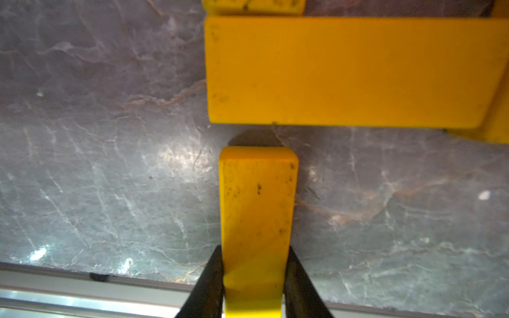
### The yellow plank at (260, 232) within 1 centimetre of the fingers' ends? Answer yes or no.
No.

